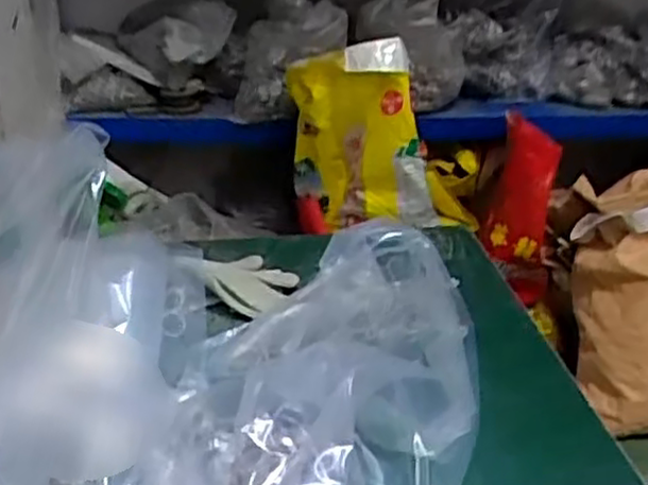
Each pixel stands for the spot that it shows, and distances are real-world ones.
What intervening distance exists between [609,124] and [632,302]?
1.649ft

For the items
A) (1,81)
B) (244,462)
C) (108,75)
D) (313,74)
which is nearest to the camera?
(244,462)

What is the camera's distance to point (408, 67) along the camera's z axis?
5.498ft

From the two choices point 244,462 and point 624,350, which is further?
point 624,350

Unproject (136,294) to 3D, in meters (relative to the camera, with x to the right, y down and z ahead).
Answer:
(-0.158, 0.044, 0.658)

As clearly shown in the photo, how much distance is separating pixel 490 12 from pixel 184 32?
756 mm

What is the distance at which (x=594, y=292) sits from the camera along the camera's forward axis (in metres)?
1.679

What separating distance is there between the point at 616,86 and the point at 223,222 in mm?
1036

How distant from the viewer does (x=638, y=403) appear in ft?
5.340

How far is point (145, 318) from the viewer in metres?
0.652

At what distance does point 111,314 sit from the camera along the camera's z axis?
2.026 feet

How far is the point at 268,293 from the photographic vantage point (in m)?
0.735

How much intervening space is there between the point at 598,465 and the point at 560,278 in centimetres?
130.1

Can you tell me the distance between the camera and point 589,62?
1.936 metres

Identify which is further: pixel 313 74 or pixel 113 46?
pixel 113 46

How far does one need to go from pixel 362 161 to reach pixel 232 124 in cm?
41.8

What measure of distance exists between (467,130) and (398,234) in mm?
1449

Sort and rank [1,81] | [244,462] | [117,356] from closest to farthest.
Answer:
[244,462], [117,356], [1,81]

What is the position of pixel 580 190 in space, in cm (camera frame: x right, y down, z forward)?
(58.1, -11.8, 177.5)

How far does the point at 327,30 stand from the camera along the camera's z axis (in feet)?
5.575

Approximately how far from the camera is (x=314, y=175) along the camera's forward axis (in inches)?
69.16

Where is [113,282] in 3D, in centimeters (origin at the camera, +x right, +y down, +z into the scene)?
(-17.5, 3.4, 65.0)

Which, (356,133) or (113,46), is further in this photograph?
(113,46)
